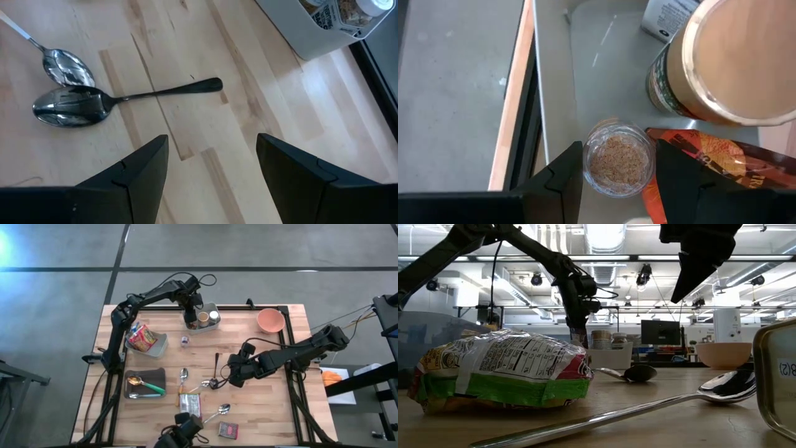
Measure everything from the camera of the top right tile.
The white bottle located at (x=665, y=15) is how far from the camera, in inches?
around 5.7in
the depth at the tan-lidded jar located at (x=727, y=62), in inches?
around 2.9in
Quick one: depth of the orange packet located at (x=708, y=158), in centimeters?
around 12.2cm
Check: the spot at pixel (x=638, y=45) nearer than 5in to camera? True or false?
false
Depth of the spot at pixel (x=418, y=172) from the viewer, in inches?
around 43.5in
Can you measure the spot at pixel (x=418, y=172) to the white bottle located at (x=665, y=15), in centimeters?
around 147.6cm
